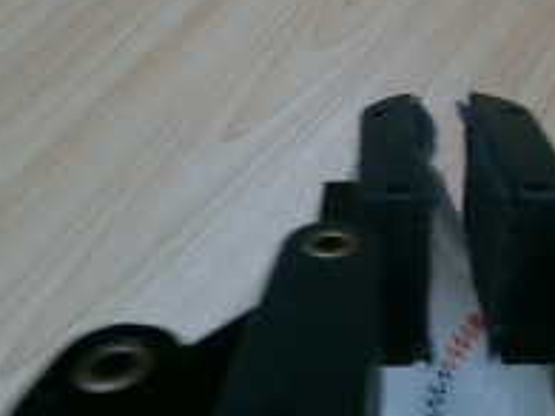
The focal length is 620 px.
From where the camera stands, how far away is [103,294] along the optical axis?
159mm

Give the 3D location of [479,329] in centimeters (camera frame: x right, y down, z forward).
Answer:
(4.2, 2.5, 12.5)

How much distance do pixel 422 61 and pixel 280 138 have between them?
47mm

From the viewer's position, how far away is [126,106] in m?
0.185

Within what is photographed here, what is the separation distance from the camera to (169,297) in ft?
0.510

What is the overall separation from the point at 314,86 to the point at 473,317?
81 millimetres

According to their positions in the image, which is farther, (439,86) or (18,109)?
(18,109)

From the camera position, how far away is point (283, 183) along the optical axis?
0.163 m

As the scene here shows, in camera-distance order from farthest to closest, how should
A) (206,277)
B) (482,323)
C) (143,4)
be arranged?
(143,4) → (206,277) → (482,323)

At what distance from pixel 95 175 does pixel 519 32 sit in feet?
0.412

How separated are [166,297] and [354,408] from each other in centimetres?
10.7

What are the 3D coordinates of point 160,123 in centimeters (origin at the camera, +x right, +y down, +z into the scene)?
(-3.1, -2.4, 17.9)

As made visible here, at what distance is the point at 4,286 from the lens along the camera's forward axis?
6.54 inches

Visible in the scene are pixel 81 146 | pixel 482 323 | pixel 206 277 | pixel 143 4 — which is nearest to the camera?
pixel 482 323

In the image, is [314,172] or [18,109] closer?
[314,172]

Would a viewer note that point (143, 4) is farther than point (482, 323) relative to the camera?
Yes

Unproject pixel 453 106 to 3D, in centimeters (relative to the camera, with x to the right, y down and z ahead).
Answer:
(4.8, -2.8, 16.3)

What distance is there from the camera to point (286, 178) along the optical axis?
0.163 m

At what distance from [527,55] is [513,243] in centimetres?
10.8

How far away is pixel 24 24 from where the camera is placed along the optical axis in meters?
0.208

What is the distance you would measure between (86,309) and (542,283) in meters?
0.113

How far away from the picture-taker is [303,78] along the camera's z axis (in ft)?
0.581

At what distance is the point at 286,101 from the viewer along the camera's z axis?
0.175 m
